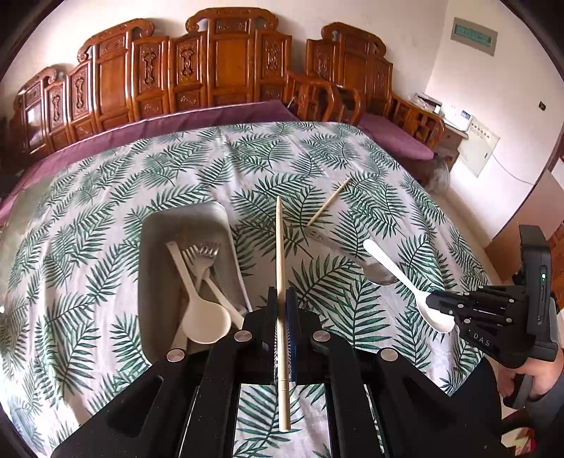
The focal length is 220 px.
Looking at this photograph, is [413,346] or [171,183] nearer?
[413,346]

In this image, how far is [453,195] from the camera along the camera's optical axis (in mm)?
1415

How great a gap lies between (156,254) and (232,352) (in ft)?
0.863

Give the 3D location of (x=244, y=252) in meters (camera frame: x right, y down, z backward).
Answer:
(-0.054, 0.018, -0.311)

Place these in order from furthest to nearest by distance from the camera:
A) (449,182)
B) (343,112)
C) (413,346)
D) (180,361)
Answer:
(449,182), (343,112), (413,346), (180,361)

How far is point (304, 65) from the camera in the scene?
1.021m

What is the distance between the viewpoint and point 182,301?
0.250 m

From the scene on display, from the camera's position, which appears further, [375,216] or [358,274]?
[375,216]

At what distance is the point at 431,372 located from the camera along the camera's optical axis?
0.698 ft

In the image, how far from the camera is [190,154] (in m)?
0.462

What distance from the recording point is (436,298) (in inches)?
7.72

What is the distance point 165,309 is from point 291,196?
0.287m

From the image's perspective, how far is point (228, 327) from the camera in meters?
0.213

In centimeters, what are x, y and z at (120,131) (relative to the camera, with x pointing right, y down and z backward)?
(-84.0, -56.5, -79.0)

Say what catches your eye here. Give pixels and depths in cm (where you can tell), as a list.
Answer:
- chopstick (279, 247)
- grey tray (152, 254): 26.5 cm
- palm-print tablecloth (106, 197): 34.8 cm

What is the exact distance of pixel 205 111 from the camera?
93.5 cm

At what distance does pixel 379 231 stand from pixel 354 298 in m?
0.152

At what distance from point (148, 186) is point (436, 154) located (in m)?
1.748
